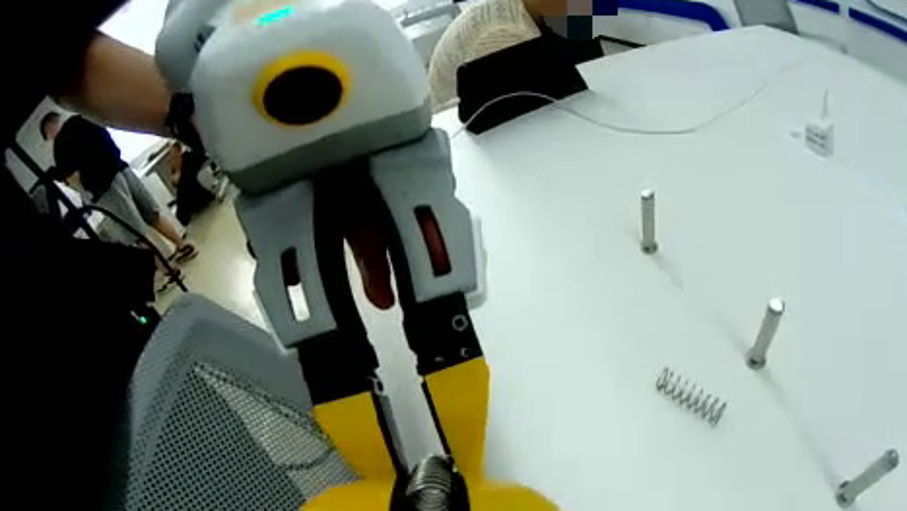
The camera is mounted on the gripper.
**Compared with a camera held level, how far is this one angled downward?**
~37°

